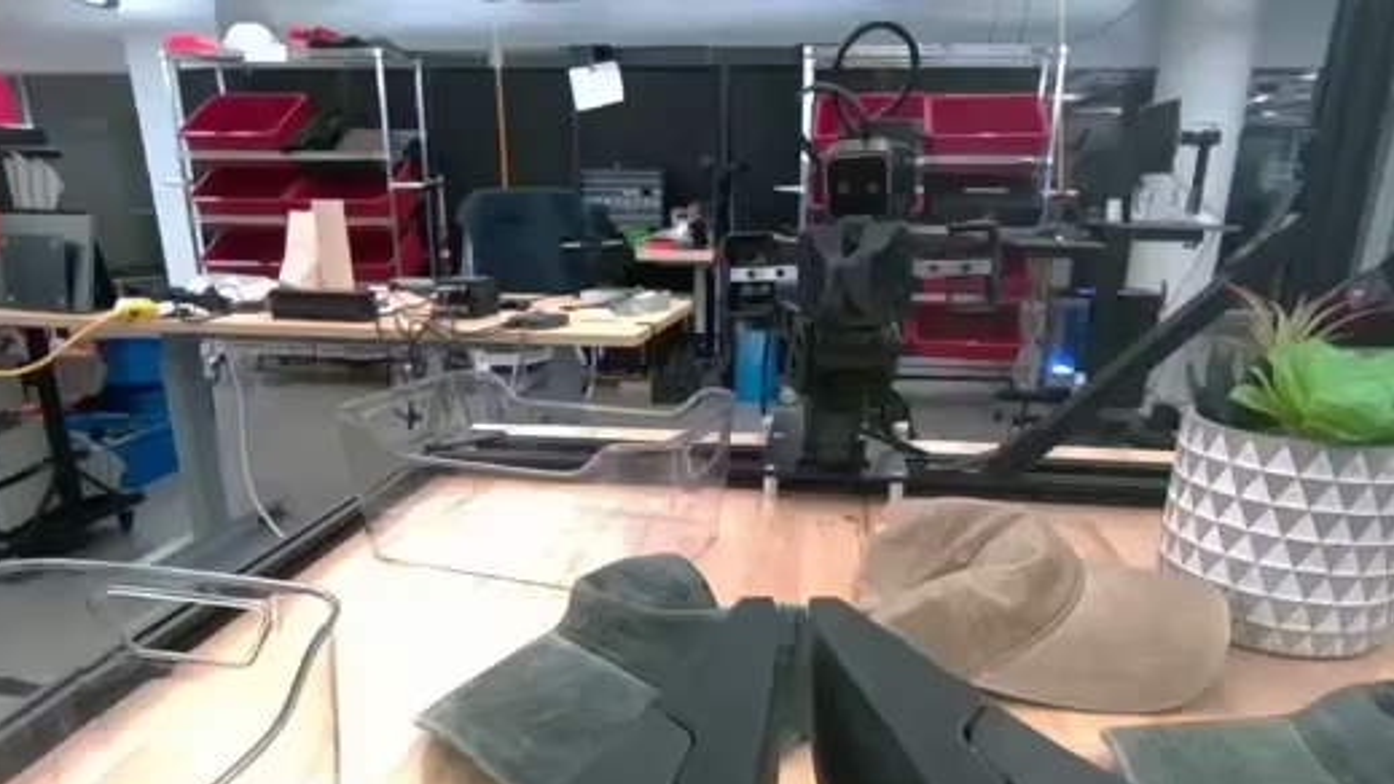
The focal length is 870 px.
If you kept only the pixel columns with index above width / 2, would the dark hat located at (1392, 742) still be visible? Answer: Yes.
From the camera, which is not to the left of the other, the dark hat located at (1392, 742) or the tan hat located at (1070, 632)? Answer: The dark hat.
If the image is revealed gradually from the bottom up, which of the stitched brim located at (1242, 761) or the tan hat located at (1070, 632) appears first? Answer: The stitched brim.
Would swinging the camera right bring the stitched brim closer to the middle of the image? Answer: Yes.
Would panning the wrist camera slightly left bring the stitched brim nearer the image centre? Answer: No.
